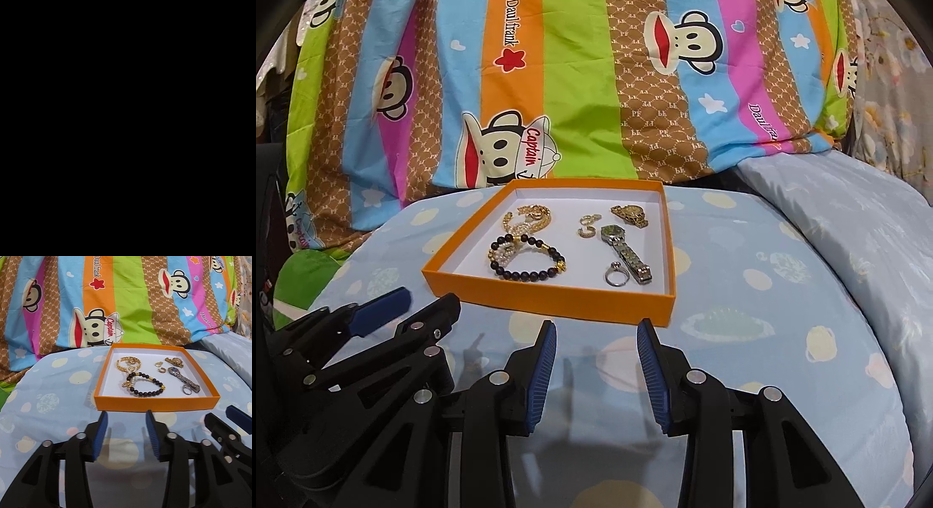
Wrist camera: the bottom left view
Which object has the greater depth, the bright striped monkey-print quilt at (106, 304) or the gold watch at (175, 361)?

bright striped monkey-print quilt

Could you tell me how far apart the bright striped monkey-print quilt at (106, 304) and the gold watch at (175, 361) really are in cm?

34.9

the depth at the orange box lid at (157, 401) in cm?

16.2

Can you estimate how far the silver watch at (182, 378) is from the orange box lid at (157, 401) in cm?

11.4

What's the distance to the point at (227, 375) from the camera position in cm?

25.5

